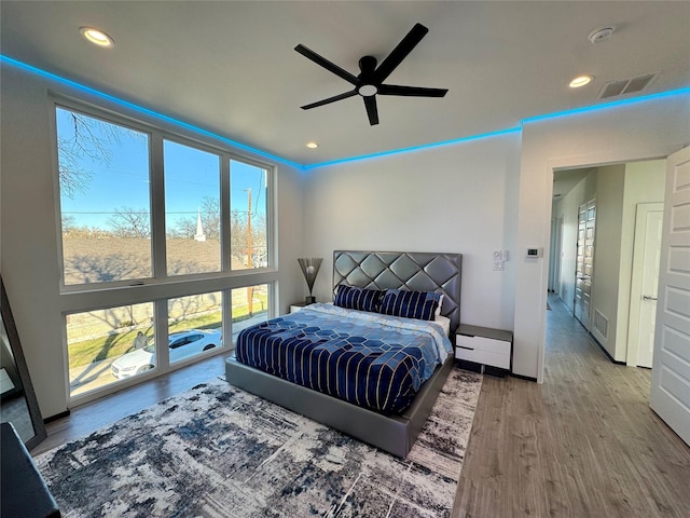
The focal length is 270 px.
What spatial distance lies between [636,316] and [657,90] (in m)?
2.62

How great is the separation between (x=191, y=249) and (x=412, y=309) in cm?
303

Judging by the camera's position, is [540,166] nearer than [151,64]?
No

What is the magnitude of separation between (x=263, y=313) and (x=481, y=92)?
428cm

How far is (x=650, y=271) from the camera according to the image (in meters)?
3.40

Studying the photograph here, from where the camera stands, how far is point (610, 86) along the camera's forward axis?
244 cm

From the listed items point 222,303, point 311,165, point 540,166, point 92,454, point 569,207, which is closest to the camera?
point 92,454

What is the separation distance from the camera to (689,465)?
1950 millimetres

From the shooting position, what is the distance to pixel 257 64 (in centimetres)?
219

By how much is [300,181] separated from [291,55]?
3.18 meters

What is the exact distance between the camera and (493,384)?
3.14 metres

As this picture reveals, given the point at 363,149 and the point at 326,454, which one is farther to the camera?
the point at 363,149

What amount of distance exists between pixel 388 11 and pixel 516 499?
10.3 feet

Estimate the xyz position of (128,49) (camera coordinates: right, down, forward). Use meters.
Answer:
(-1.62, -1.57, 2.04)

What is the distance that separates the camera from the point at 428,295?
3.66 m

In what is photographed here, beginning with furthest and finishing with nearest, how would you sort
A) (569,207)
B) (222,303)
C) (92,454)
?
(569,207)
(222,303)
(92,454)

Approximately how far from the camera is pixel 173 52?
2.07 m

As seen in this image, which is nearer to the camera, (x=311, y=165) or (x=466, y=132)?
(x=466, y=132)

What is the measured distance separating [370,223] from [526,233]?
2.23 metres

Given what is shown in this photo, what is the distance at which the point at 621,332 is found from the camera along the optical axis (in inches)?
140

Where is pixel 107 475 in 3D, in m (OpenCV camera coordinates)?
(-1.62, 1.48, 1.86)

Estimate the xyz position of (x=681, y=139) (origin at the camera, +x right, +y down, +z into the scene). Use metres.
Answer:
(3.11, -1.10, 2.52)

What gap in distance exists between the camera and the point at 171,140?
133 inches
